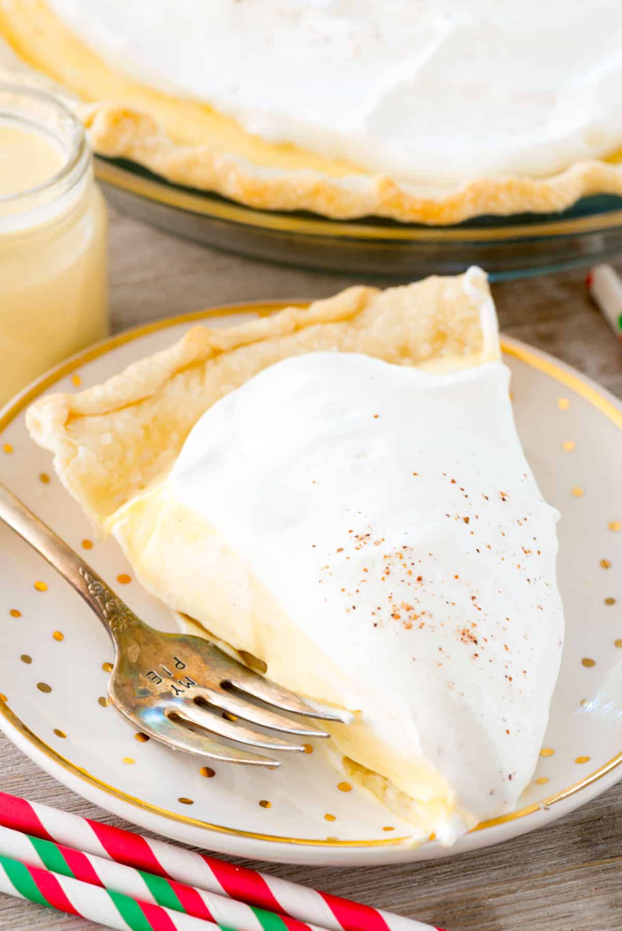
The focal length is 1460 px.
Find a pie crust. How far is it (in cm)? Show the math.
Position in the image: (221, 361)
Edges: (46, 447), (486, 290)
Size in pixels = √((486 - 46)² + (447 - 290)²) = 467 px
Actual size ≈ 12.0 cm
Depth = focal length × actual size / size in pixels = 1460 × 12.0 / 467 = 37.5 cm
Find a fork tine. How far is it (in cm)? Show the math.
Position in the image: (196, 741)
Edges: (119, 709), (274, 767)
Size in pixels = √((274 - 119)² + (767 - 709)²) = 165 px
Actual size ≈ 3.5 cm
Depth = focal length × actual size / size in pixels = 1460 × 3.5 / 165 = 31.0 cm
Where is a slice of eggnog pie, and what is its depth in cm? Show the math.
Position in the image: (345, 529)
Edges: (186, 338), (536, 757)
Size in pixels = √((536 - 186)² + (757 - 338)²) = 546 px
Actual size ≈ 12.3 cm
Depth = focal length × actual size / size in pixels = 1460 × 12.3 / 546 = 32.9 cm
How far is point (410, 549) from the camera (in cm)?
31.3
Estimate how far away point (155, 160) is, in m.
0.405
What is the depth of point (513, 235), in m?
0.410
